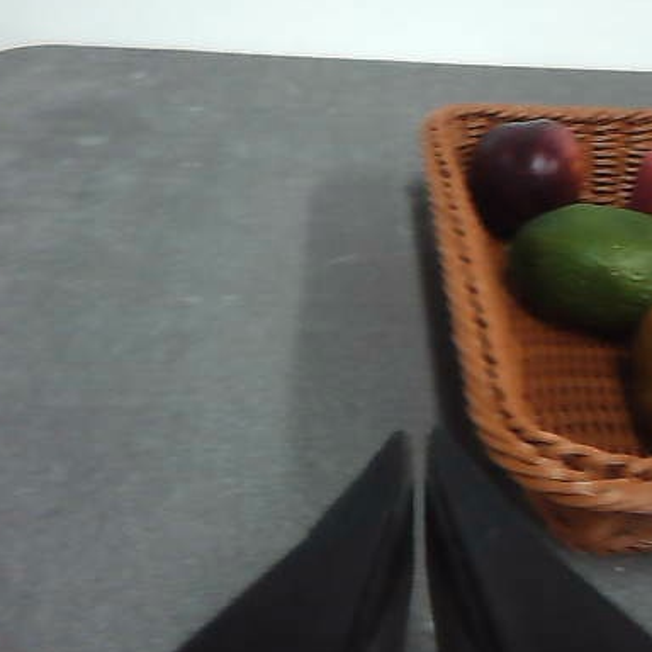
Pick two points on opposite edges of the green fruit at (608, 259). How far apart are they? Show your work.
True size: about 5.7 cm
Edges: (591, 334), (620, 208)
Size in pixels = sqrt((620 - 591)^2 + (334 - 208)^2) = 129 px
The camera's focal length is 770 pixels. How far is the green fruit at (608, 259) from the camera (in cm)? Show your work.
Depth = focal length * true size / size in pixels = 770 * 5.7 / 129 = 34.0 cm
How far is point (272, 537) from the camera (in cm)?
25.8
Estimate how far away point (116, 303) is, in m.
0.366
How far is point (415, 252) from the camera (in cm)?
42.5
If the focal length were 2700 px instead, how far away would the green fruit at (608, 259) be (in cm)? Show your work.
Depth = focal length * true size / size in pixels = 2700 * 5.7 / 129 = 119.3 cm
